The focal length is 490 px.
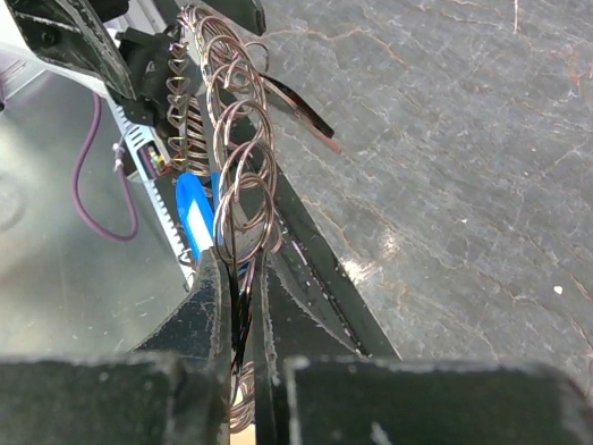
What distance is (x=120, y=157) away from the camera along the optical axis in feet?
2.07

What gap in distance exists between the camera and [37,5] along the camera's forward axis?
21.9cm

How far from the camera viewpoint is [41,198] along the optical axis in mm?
649

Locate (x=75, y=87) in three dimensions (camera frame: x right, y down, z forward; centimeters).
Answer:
(-33.3, -20.2, 69.9)

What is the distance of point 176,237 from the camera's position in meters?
0.57

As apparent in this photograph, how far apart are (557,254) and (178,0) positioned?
0.59 meters

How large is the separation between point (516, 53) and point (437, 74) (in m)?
0.08

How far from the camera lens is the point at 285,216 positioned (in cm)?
55.0

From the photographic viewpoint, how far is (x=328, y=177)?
0.55 meters

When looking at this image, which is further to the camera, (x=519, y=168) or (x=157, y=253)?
(x=157, y=253)

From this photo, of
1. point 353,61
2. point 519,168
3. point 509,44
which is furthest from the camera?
point 353,61

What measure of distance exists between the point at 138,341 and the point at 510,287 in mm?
387

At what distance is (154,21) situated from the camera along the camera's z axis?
0.70 metres

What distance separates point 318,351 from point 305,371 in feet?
0.14

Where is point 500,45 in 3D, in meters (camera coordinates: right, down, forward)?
(0.218, -0.190, 0.538)

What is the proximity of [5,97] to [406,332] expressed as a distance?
0.70m

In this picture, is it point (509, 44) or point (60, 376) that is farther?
point (509, 44)

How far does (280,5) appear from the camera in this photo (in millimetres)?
640

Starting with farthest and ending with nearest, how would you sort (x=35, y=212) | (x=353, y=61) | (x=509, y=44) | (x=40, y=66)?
(x=40, y=66)
(x=35, y=212)
(x=353, y=61)
(x=509, y=44)

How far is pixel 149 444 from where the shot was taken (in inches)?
1.26

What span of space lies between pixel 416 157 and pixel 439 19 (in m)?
0.17

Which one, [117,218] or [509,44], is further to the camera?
[117,218]

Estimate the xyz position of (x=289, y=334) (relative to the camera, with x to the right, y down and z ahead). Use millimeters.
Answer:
(-1, 19, 86)
